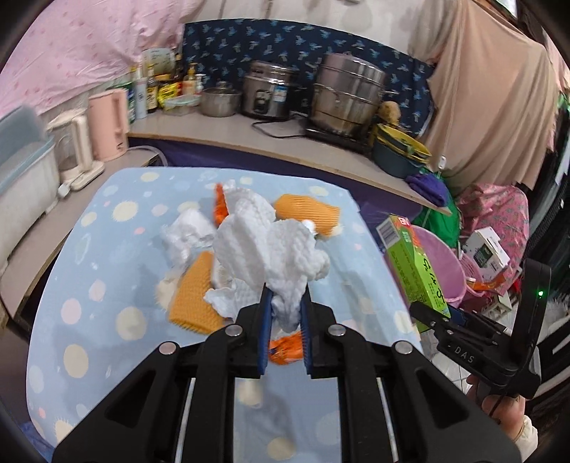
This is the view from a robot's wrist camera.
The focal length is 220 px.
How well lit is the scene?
Brightly and fairly evenly lit
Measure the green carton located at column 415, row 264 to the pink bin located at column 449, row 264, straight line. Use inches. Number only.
16.7
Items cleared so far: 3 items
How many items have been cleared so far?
3 items
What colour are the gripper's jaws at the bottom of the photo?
The gripper's jaws are black.
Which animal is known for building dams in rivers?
The beaver
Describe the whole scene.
A table with a polka-dot cover holds crumpled white material and some orange and brown pieces. Two dark grippers reach in, and the one on the right is near a green box. Behind them is a counter with metal pots and bottles, with draped fabric and plants around the edges.
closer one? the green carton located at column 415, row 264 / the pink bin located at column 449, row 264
green carton
